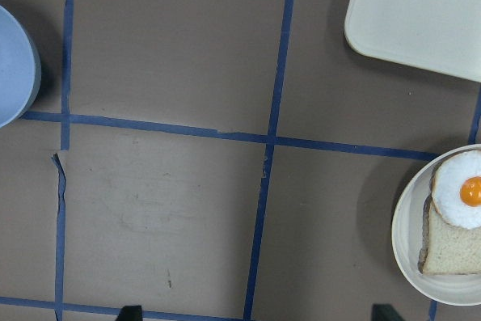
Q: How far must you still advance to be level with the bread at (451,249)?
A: 29.0 cm in the pointing direction.
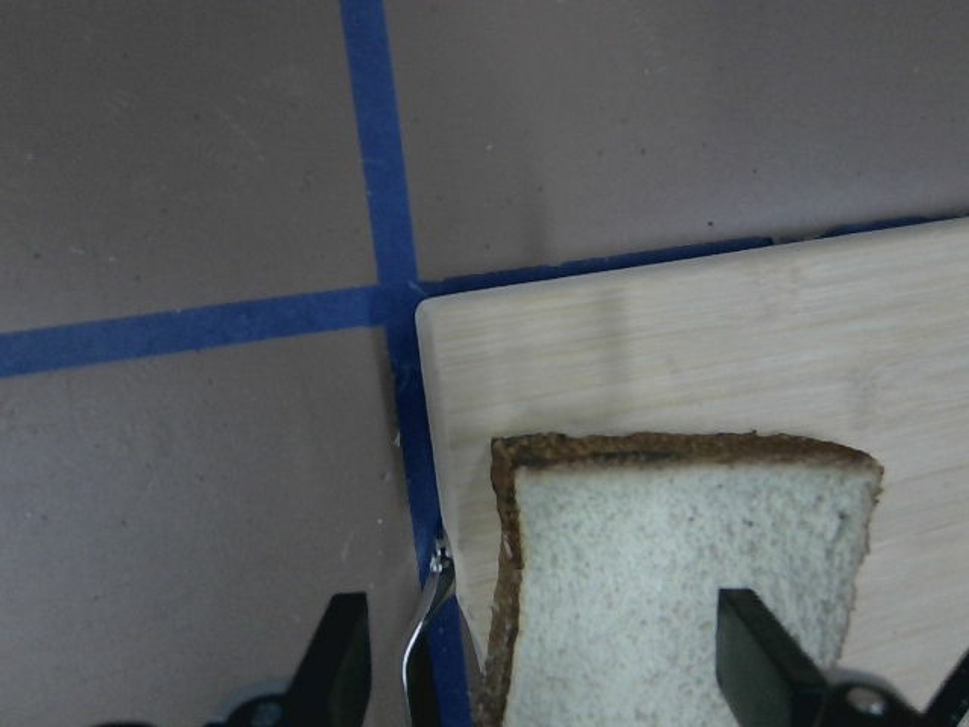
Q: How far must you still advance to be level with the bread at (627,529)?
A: 1.8 cm in the pointing direction.
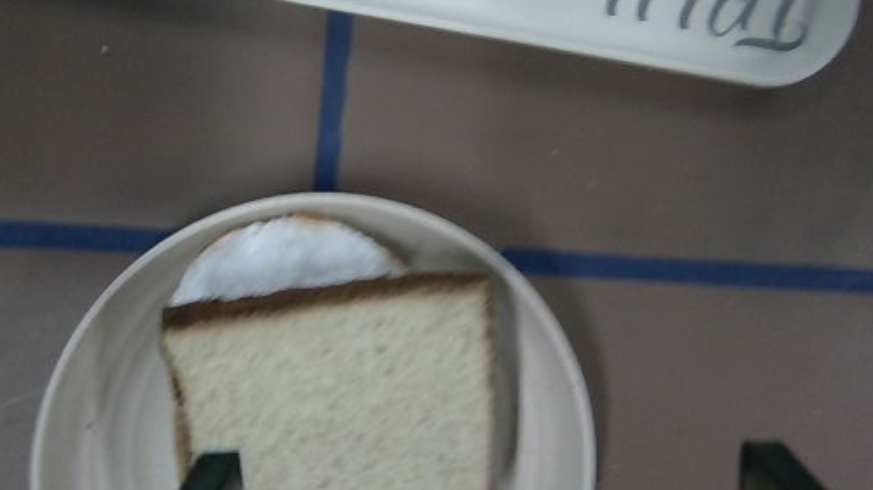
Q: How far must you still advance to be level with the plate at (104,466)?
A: 13.2 cm in the pointing direction.
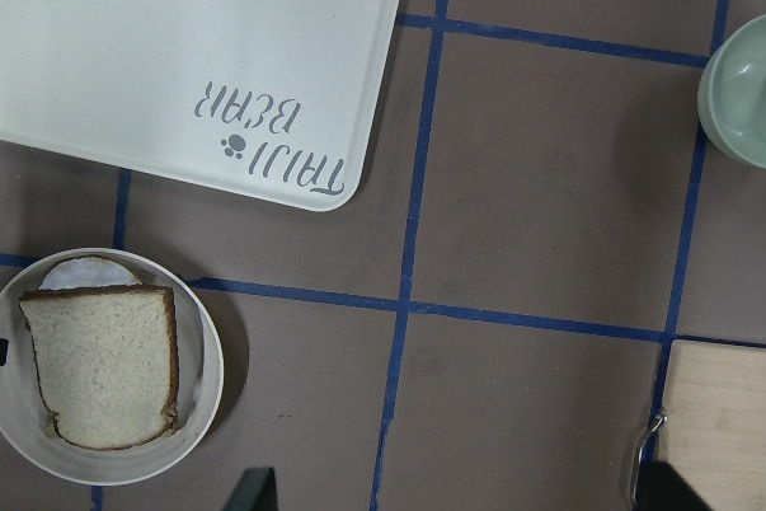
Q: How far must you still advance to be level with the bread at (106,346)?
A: 31.6 cm in the pointing direction.
